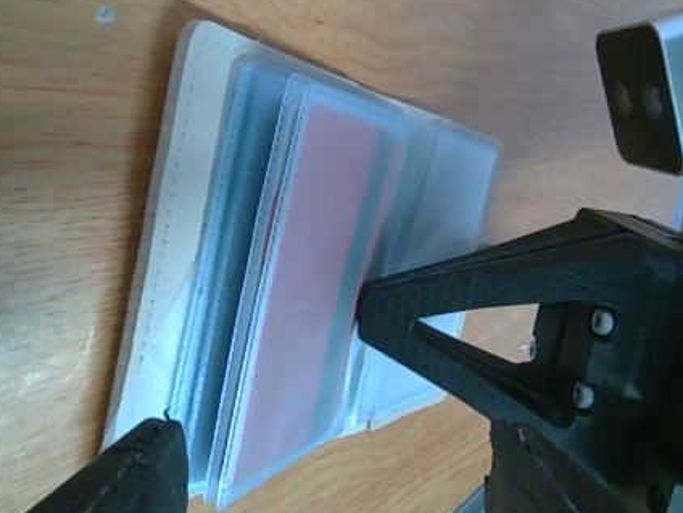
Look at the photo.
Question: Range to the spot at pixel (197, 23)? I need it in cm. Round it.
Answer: 12 centimeters

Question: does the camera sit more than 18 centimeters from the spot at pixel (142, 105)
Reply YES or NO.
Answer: NO

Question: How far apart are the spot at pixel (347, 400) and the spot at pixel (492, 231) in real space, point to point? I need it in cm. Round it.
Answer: 11 centimeters

